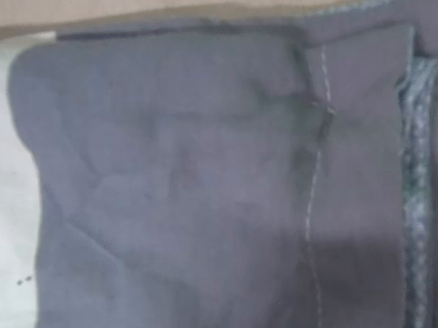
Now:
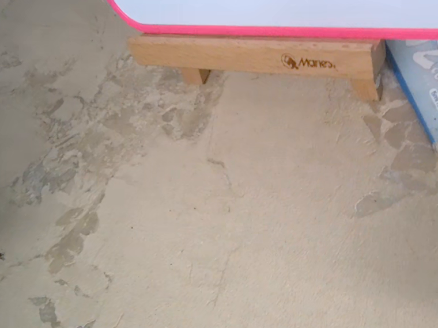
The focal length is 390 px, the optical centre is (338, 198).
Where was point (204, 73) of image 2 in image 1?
out of view
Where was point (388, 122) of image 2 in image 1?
out of view
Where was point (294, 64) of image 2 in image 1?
out of view
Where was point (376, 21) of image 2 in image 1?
out of view
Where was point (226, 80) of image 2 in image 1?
out of view
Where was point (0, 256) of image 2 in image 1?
out of view
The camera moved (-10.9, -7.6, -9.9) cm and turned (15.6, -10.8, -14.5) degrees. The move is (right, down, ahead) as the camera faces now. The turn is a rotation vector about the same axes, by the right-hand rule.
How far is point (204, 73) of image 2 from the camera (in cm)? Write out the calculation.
Match in image 1: out of view, so can't triangulate
Depth by eye: about 34.3 cm
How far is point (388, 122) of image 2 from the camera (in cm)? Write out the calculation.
Match in image 1: out of view, so can't triangulate
Depth by eye: about 28.1 cm
